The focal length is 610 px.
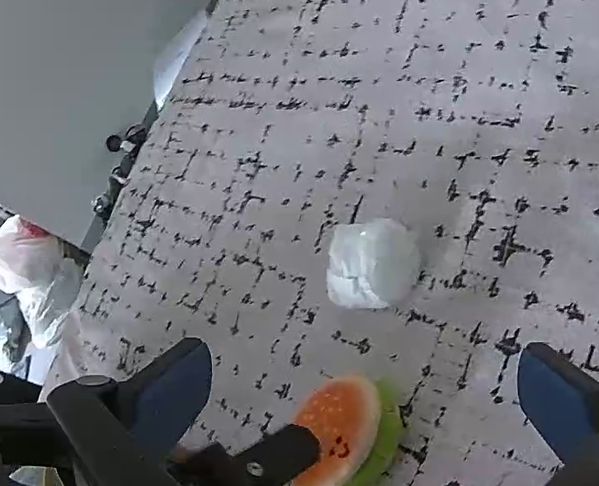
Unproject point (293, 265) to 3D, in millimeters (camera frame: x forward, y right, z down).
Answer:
(354, -4, 13)

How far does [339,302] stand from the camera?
295 mm

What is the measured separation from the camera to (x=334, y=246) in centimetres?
29.8

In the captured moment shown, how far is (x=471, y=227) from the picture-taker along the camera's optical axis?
0.276 m

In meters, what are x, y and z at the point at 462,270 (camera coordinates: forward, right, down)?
(0.273, 0.073, 0.013)

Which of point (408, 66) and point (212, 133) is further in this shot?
point (212, 133)

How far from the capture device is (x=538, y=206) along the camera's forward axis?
25.6 centimetres

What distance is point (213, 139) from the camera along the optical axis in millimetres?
452

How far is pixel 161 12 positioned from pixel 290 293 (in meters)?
1.269

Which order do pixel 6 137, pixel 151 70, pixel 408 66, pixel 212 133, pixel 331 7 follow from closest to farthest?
pixel 408 66, pixel 331 7, pixel 212 133, pixel 6 137, pixel 151 70

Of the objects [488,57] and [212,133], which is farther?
[212,133]

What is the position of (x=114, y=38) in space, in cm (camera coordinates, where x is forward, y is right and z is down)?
(136.3, -44.8, -47.6)

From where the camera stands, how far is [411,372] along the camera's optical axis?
0.274 meters

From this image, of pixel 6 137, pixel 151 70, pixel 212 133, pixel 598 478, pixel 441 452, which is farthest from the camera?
pixel 151 70

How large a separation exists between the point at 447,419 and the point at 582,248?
0.300 ft

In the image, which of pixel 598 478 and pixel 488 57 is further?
pixel 488 57

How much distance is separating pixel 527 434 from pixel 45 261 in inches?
53.28

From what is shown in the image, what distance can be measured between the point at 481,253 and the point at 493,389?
0.063 meters

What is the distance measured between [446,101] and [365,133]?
54mm

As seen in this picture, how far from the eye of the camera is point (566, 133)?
0.260 meters

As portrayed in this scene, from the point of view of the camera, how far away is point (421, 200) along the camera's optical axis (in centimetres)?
30.4

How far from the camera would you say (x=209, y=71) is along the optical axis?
0.489 m

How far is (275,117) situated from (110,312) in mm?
196
